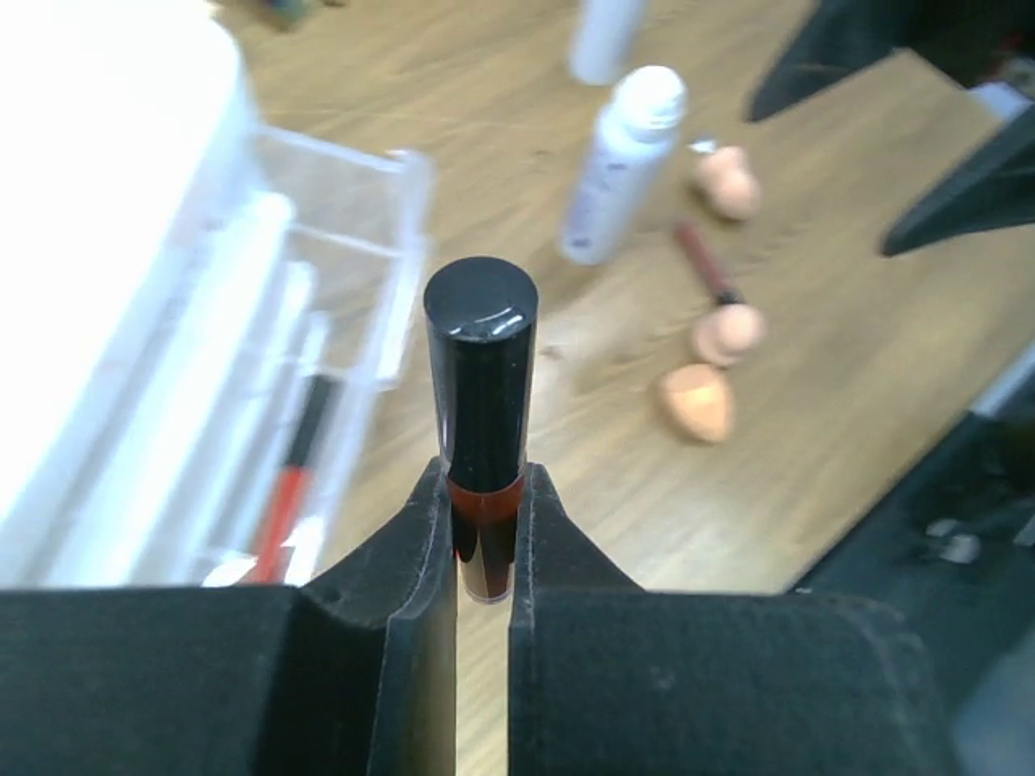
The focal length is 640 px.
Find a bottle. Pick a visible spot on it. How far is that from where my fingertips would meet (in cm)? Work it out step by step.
Where the fingertips would meet: pixel (494, 475), depth ≈ 14.9 cm
Bottle: pixel (637, 125), depth ≈ 32.9 cm
Ahead = object depth - fingertip depth = 32.9 - 14.9 = 18.0 cm
Right of the fingertips ≈ 6.7 cm
Down from the fingertips ≈ -16.0 cm
Total distance = √(ahead² + right² + down²) = √(18.0² + 6.7² + (-16.0)²) = 25.0 cm
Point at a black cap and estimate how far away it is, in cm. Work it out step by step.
Position in the image: (479, 299)
Edge pixels: (432, 375), (531, 375)
Apparent span = 531 - 432 = 99 px
Actual span ≈ 1.3 cm
Depth = focal length · actual span / apparent span = 640 · 1.3 / 99 = 8.4 cm
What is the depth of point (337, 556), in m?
0.376
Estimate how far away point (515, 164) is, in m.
0.476
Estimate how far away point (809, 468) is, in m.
0.440
